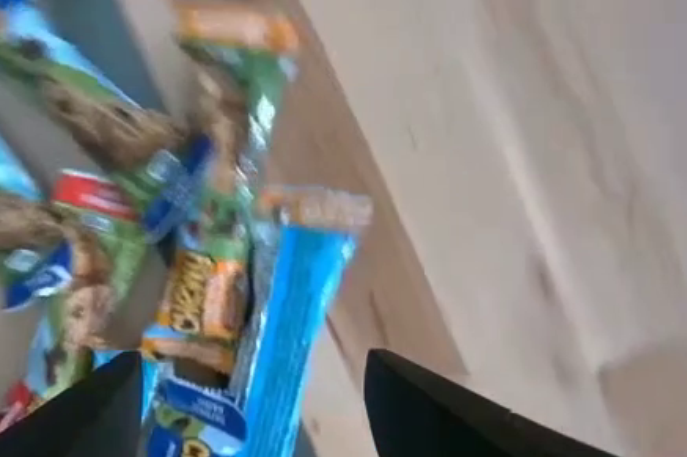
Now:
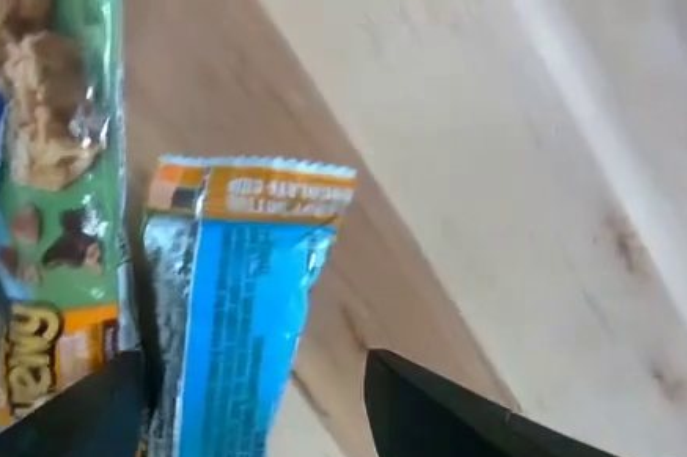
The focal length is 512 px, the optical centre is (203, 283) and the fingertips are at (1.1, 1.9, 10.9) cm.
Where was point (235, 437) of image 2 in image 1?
[291, 346]
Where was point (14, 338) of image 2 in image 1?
[185, 270]
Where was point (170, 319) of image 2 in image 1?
[263, 278]
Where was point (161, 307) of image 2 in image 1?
[258, 270]
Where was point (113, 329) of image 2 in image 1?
[239, 276]
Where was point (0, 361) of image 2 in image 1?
[170, 284]
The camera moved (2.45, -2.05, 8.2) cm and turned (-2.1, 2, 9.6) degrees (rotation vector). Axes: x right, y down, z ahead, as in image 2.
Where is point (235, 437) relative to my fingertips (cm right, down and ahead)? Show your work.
Match in image 1: (291, 346)
Lens distortion: small
Without the rotation = (291, 346) rotated by (2.1, -2, -9.6) degrees = (280, 313)
Parallax in y = 313 - 437 = -124 px
Pixels from centre = 313 - 283 = 30 px
Depth = (focal length × move down - pixels from centre × move ahead) / parallax = (512 × (-2.05) - 30 × 8.2) / (-124) = (-1049.6 - 246) / (-124) = -1295.6 / (-124) = 10.4 cm
Right of the camera = (x - centre x) × depth / focal length = (235 - 203) × 10.4 / 512 = 0.7 cm
Down from the camera = (y - centre y) × depth / focal length = (437 - 283) × 10.4 / 512 = 3.1 cm
Offset = (right, down, depth) - fingertips = (0.7, 3.1, 10.4) - (1.1, 1.9, 10.9) = (-0.4, 1.2, -0.5) cm
Would closing now pinch that exact spot? maybe
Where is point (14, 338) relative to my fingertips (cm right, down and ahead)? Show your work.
Match in image 1: (185, 270)
Lens distortion: small
Without the rotation = (185, 270) rotated by (2.1, -2, -9.6) degrees = (164, 256)
Parallax in x = 164 - 14 = 150 px
Pixels from centre = 164 - 203 = -39 px
Depth = (focal length × move right - pixels from centre × move ahead) / parallax = (512 × 2.45 - (-39) × 8.2) / 150 = (1254.4 - (-319.8)) / 150 = 1574.2 / 150 = 10.5 cm
Right of the camera = (x - centre x) × depth / focal length = (14 - 203) × 10.5 / 512 = -3.9 cm
Down from the camera = (y - centre y) × depth / focal length = (338 - 283) × 10.5 / 512 = 1.1 cm
Offset = (right, down, depth) - fingertips = (-3.9, 1.1, 10.5) - (1.1, 1.9, 10.9) = (-5.0, -0.8, -0.4) cm
Would closing now pinch that exact spot? maybe
